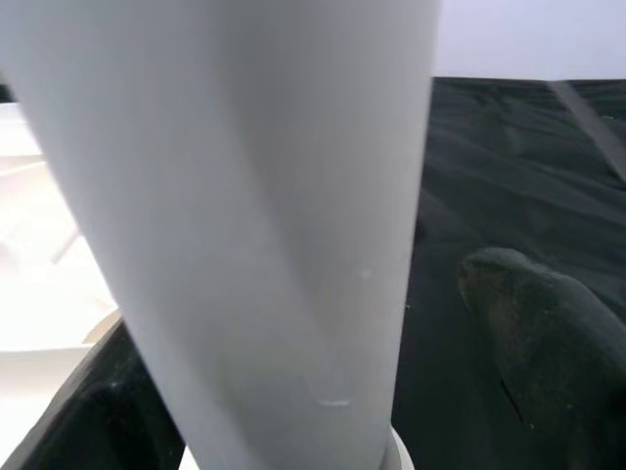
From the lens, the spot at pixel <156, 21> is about 4.6 cm away.
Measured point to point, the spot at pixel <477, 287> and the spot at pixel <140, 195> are 6.8 cm apart.
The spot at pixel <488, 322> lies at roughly 8.0 cm from the camera.
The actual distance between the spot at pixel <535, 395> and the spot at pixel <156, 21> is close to 7.8 cm.
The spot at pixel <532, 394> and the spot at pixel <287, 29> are 6.8 cm apart.
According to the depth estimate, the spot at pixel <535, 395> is 6.5 cm from the camera.
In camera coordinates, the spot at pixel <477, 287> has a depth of 8.4 cm.
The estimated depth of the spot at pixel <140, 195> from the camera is 5.2 cm.
